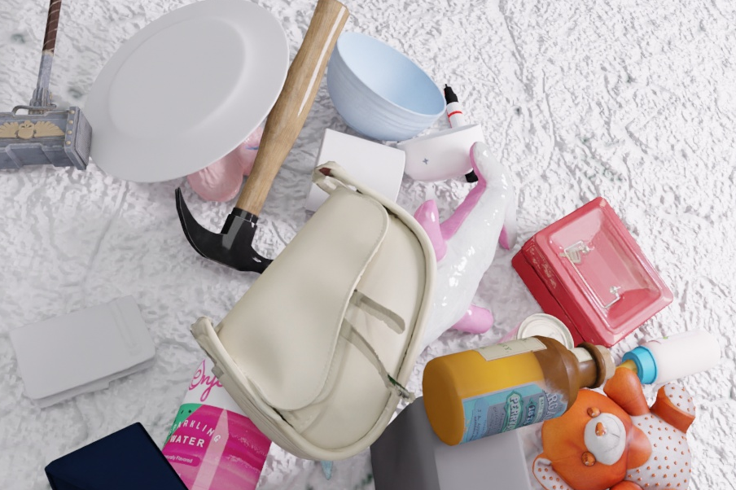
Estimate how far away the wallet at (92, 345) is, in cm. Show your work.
Edges: (19, 373), (149, 332)
Actual size ≈ 12.8 cm
Apparent size = √((149 - 19)² + (373 - 332)²) = 136 px
Focal length ≈ 750 px
Distance = focal length × actual size / apparent size = 750 × 12.8 / 136 = 70.6 cm
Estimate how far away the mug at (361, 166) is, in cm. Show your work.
Edges: (316, 163), (401, 184)
Actual size ≈ 9.9 cm
Apparent size = √((401 - 316)² + (184 - 163)²) = 88 px
Distance = focal length × actual size / apparent size = 750 × 9.9 / 88 = 84.4 cm
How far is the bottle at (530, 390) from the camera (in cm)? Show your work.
Edges: (425, 407), (613, 361)
Actual size ≈ 15.4 cm
Apparent size = √((613 - 425)² + (407 - 361)²) = 194 px
Distance = focal length × actual size / apparent size = 750 × 15.4 / 194 = 59.5 cm
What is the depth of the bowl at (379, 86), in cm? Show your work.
Edges: (330, 56), (433, 124)
Actual size ≈ 14.6 cm
Apparent size = √((433 - 330)² + (124 - 56)²) = 123 px
Distance = focal length × actual size / apparent size = 750 × 14.6 / 123 = 89.0 cm
